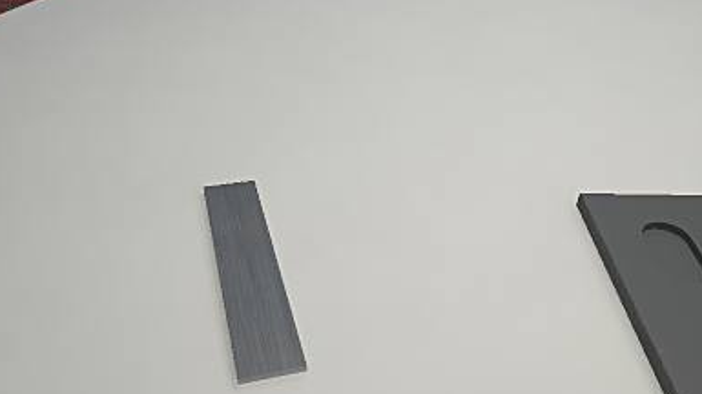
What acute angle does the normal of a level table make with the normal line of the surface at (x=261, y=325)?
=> Around 0°
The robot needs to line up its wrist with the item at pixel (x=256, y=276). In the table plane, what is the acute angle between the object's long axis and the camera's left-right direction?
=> Around 74°
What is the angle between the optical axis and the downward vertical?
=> Around 54°
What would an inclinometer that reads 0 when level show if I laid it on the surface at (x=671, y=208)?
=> Around 0°
